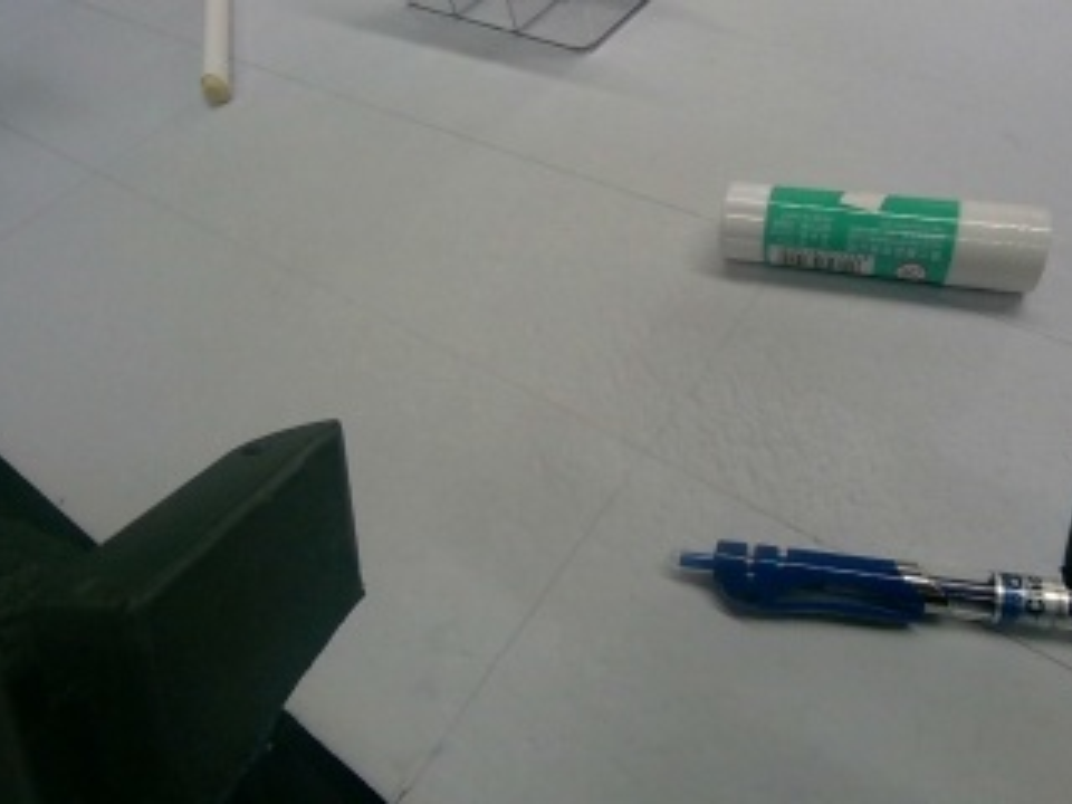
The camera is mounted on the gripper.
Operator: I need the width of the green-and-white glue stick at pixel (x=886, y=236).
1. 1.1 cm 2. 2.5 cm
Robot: 2.
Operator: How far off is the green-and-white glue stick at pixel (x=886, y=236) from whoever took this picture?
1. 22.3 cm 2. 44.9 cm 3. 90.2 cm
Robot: 1.
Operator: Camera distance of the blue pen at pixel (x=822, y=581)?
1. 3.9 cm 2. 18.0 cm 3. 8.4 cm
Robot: 2.
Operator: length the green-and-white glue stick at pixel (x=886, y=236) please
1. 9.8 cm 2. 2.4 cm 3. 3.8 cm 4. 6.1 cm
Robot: 1.
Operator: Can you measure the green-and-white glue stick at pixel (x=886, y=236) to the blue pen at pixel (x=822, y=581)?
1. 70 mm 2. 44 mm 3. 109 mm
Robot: 3.
